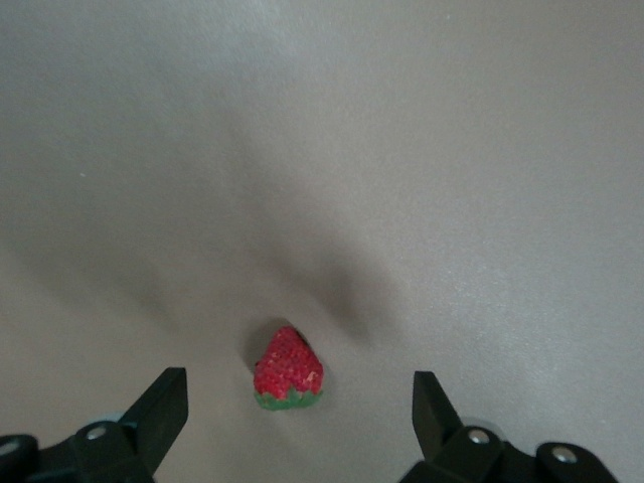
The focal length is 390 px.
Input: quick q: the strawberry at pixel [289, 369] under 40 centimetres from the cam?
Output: Yes.
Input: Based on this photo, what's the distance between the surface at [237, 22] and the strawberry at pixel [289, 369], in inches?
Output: 6.1 inches or so.
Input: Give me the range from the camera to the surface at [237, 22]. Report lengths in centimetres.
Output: Its depth is about 17.1 centimetres.
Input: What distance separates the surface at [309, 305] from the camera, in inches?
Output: Approximately 7.4 inches.
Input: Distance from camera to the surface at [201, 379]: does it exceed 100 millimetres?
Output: Yes.
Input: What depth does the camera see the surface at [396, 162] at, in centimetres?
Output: I'd estimate 17.8 centimetres.
